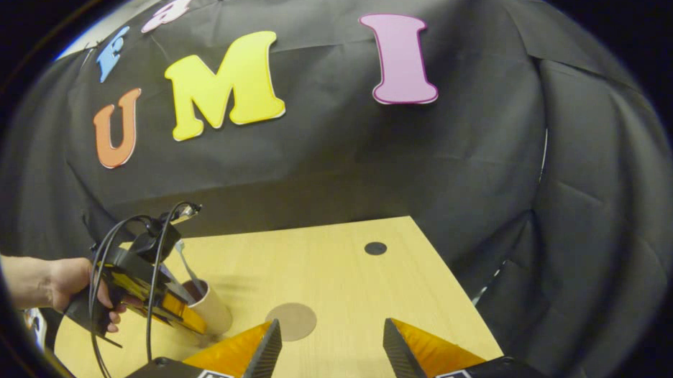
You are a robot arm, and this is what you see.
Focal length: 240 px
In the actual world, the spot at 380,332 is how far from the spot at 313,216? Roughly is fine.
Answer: Measured in 3D, the distance from the spot at 380,332 to the spot at 313,216 is 43 cm.
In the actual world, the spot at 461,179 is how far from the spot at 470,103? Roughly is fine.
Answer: Measured in 3D, the distance from the spot at 461,179 to the spot at 470,103 is 24 cm.
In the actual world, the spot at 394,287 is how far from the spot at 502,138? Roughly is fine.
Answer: Measured in 3D, the distance from the spot at 394,287 to the spot at 502,138 is 53 cm.
